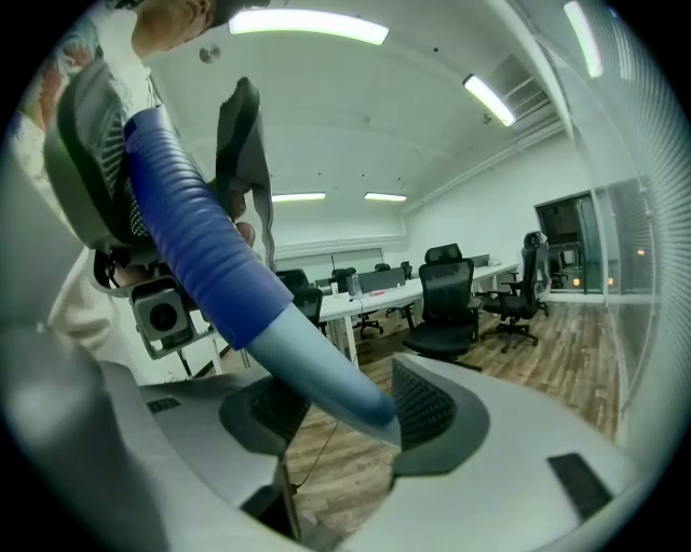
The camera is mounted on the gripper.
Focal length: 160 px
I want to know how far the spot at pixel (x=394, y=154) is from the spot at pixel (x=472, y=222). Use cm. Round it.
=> Roughly 270 centimetres in a straight line.
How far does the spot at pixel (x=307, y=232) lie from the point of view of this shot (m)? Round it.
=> Roughly 5.10 metres from the viewpoint.
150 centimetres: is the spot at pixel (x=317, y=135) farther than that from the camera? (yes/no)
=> yes
